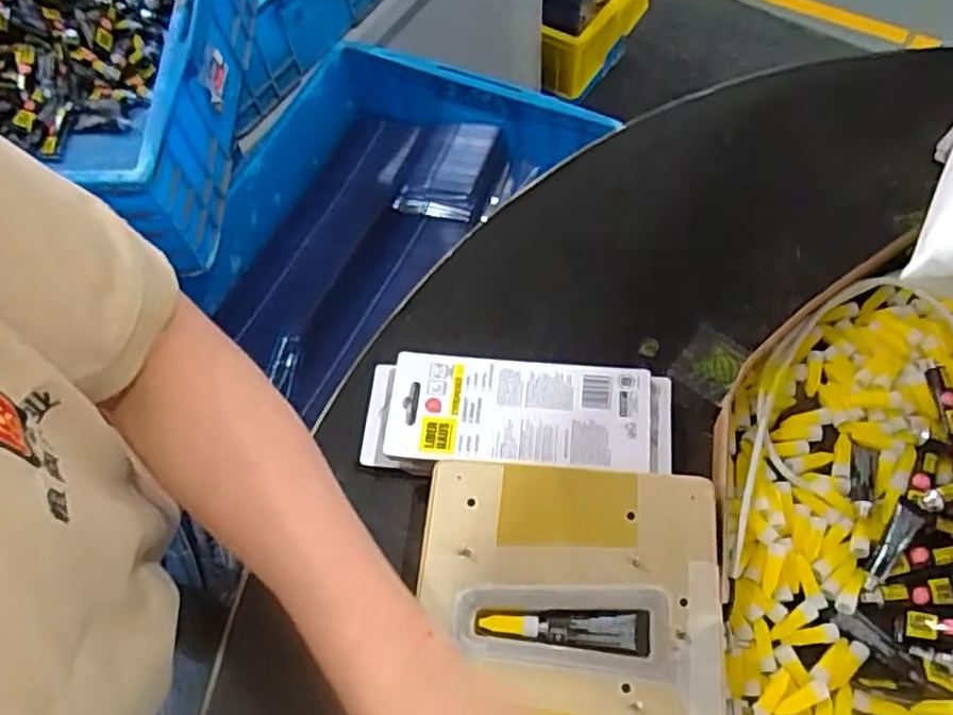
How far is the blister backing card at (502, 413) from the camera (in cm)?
42.6
